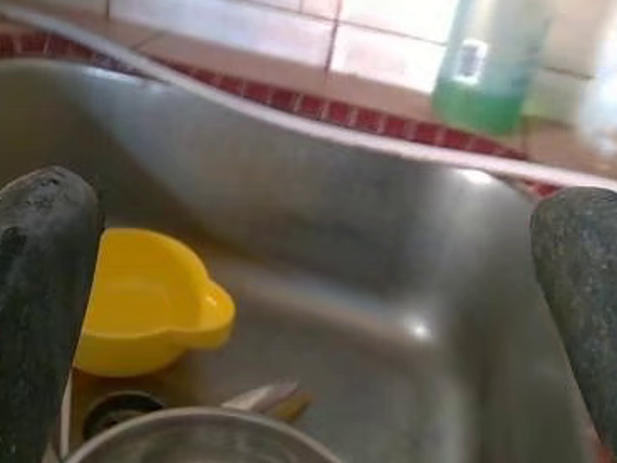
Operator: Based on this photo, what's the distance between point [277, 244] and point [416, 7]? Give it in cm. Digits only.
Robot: 20
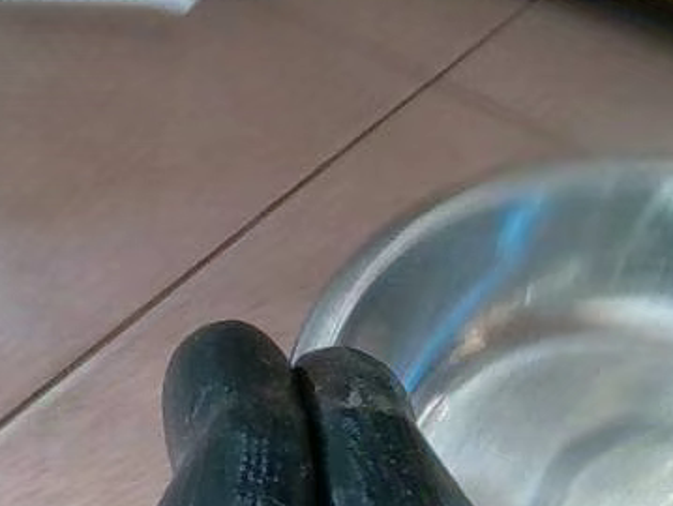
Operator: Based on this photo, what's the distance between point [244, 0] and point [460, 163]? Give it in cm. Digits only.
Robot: 10
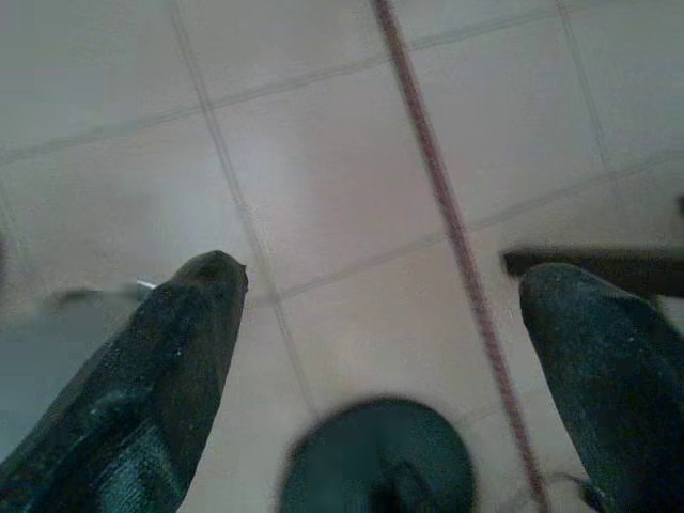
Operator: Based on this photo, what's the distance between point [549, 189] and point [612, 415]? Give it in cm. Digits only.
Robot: 85
